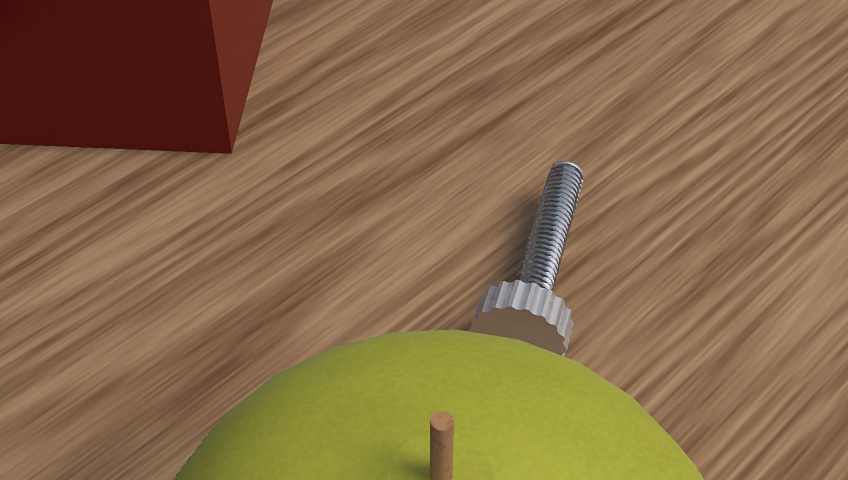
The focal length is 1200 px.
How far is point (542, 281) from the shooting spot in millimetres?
238

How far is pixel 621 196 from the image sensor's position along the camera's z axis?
0.274 m

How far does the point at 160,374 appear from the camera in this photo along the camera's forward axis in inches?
9.36

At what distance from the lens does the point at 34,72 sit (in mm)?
270

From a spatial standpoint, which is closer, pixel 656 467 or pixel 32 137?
pixel 656 467

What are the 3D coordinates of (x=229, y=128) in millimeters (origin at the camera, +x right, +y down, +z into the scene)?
(-45, -26, 280)

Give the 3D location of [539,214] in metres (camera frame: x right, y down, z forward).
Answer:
(0.024, -0.005, 0.253)

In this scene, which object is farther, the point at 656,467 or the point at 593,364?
the point at 593,364

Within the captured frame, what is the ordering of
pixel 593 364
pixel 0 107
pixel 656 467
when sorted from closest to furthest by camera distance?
pixel 656 467 → pixel 593 364 → pixel 0 107

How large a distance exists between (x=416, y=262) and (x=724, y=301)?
6.6cm

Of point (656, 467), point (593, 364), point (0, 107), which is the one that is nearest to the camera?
point (656, 467)

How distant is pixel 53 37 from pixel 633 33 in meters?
0.149

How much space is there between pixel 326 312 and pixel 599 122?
0.291 feet

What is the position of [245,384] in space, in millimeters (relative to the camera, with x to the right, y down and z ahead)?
(-35, 29, 236)

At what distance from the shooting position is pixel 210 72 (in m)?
0.267

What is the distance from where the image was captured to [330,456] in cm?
13.6

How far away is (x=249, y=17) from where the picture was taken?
0.297 meters

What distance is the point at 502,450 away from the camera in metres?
0.135

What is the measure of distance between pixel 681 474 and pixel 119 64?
0.560 feet

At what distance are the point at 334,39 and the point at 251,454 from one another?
0.635 feet

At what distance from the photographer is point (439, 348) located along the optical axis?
0.497 feet
